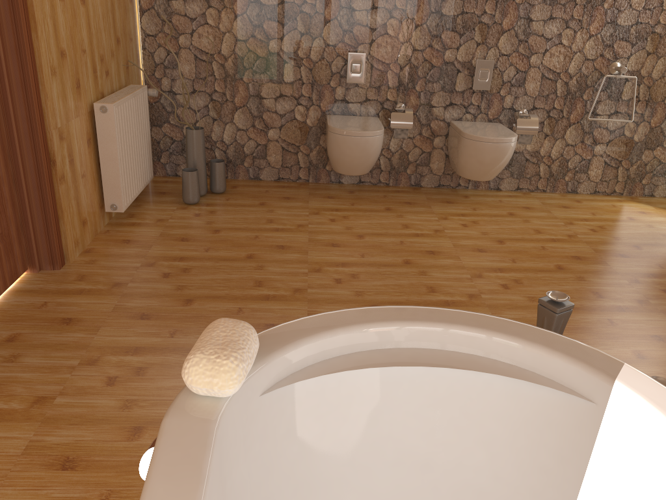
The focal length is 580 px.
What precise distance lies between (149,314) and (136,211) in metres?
1.29

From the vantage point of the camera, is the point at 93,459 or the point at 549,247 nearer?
the point at 93,459

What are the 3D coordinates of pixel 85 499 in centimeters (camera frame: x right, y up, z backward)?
(-67, -67, -155)

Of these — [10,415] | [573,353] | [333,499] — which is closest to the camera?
[573,353]

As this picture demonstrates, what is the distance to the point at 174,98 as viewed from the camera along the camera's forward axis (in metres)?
3.98

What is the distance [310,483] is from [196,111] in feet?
9.79

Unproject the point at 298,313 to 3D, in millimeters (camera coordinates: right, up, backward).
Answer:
(-152, -277, -2521)

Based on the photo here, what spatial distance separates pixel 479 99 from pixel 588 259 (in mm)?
1433

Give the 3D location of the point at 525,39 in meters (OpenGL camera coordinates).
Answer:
(1.30, 1.42, -3.90)

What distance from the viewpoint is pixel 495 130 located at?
3.86 meters

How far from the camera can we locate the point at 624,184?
4.35 metres

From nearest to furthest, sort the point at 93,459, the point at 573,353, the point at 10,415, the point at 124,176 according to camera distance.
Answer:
the point at 573,353, the point at 93,459, the point at 10,415, the point at 124,176

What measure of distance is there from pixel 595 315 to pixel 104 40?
292cm

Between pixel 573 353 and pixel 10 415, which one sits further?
pixel 10 415

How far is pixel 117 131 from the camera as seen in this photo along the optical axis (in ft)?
10.1

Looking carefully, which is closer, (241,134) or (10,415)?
(10,415)

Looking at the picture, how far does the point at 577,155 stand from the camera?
4244 mm

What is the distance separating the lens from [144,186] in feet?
11.9

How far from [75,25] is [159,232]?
1127 mm

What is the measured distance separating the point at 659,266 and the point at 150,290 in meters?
2.71

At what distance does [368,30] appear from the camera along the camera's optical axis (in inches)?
151

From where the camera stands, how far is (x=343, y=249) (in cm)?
319

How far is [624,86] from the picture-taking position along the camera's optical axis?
405cm
